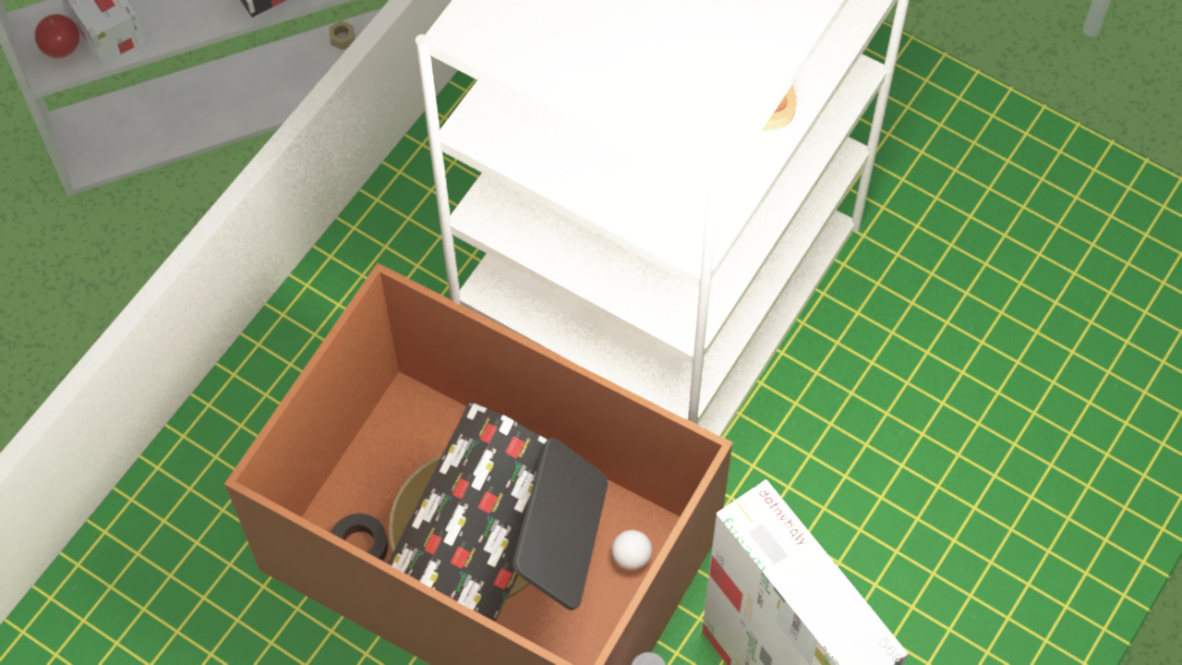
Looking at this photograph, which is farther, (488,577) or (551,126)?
(488,577)

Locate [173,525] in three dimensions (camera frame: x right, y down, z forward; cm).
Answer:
(-41.9, 19.3, 214.9)

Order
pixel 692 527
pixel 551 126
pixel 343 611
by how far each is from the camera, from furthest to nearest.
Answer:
pixel 343 611, pixel 692 527, pixel 551 126

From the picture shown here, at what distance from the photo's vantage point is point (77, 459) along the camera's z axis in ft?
6.770

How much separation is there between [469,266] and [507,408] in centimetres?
20.3

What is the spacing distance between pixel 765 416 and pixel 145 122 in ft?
5.108

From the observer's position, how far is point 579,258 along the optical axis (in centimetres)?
193.5

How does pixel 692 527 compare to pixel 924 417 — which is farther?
pixel 924 417

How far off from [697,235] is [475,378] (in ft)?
1.383

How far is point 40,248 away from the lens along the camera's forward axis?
332.0 centimetres

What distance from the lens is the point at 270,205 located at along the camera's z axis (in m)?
2.148

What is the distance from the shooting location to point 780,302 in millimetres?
2242

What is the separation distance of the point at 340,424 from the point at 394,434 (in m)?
0.080

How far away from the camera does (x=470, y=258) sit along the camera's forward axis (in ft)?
7.498

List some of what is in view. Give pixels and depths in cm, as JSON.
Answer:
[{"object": "phone", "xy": [560, 525], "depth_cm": 194.7}]

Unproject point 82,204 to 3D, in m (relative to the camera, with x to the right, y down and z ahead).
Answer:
(-0.796, -0.200, 3.355)

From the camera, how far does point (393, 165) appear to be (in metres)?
2.338

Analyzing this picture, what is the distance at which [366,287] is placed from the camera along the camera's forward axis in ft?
6.629
